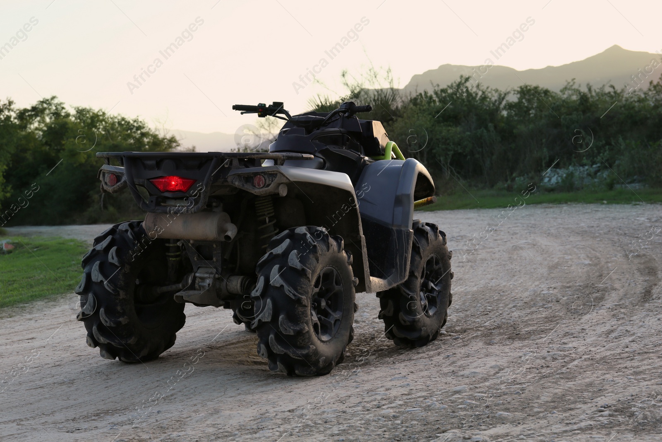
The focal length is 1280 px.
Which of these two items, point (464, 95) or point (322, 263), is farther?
point (464, 95)

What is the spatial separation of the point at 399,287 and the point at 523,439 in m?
5.10

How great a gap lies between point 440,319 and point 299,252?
3581 millimetres

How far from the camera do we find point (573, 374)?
8398mm

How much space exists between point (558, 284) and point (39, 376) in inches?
313

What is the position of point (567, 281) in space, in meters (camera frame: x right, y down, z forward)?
(3.12, 0.80, 16.87)

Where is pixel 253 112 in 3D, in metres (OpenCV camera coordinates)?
(-0.72, -1.02, 11.95)

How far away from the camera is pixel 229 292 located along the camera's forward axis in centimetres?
998

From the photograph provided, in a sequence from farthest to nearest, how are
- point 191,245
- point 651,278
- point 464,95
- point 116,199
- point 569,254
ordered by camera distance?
point 116,199, point 464,95, point 569,254, point 651,278, point 191,245

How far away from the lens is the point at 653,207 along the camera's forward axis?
3234 cm

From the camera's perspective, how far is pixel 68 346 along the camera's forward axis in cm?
1343

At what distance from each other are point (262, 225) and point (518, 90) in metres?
50.2

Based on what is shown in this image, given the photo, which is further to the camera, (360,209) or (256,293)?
(360,209)

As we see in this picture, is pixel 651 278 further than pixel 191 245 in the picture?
Yes

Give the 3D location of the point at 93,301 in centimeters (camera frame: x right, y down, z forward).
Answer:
(-188, 63, 1009)

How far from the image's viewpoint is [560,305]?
14.1 metres

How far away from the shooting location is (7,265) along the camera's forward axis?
29.1m

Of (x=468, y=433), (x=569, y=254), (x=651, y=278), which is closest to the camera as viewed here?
(x=468, y=433)

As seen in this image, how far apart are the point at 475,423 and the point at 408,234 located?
4511 mm

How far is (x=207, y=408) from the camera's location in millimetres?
7973

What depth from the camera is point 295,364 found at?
9.04 m

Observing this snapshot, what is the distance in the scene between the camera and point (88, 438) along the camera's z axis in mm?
7207

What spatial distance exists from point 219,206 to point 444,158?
150ft
